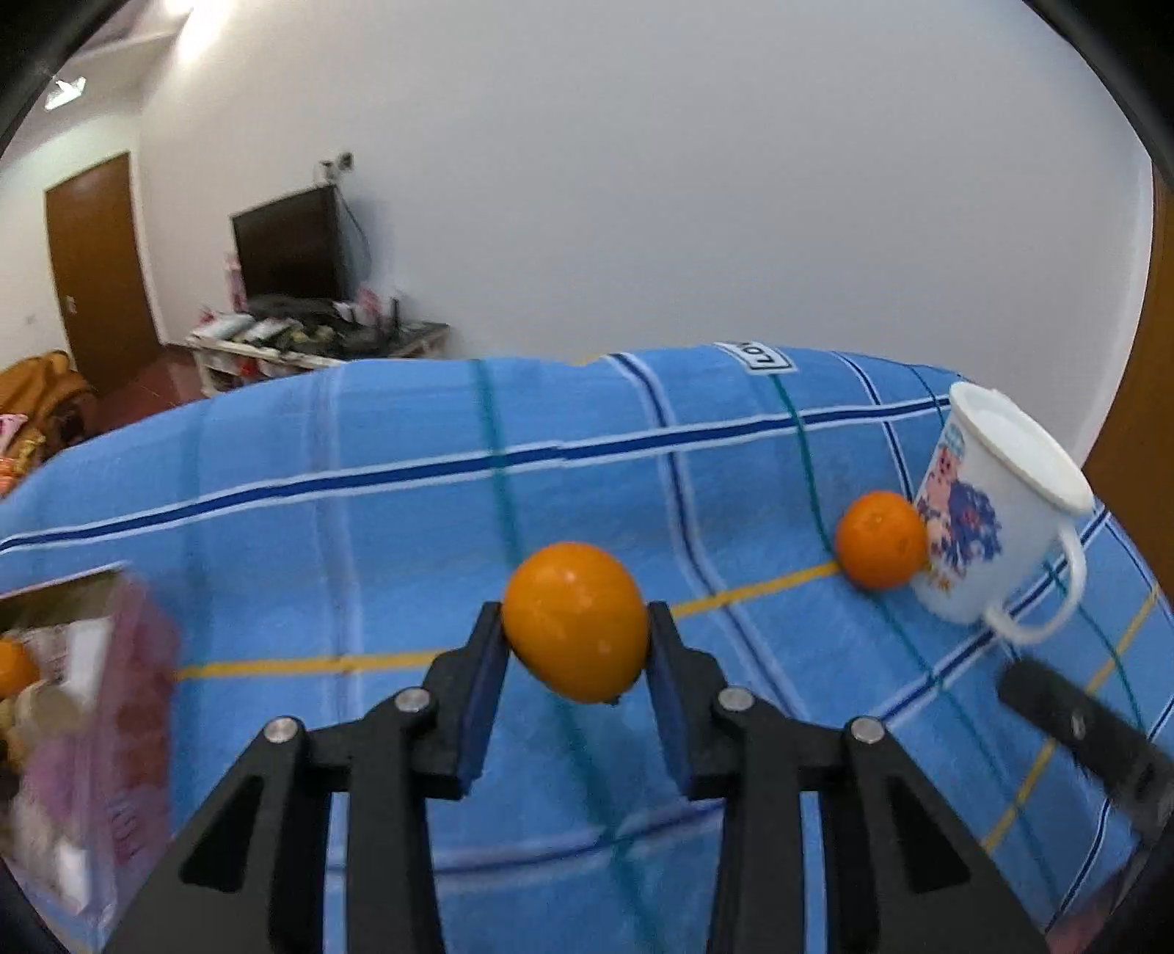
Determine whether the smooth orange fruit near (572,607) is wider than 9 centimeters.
no
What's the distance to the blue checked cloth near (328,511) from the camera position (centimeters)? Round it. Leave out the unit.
18
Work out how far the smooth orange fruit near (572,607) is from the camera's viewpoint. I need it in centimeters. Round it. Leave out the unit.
10
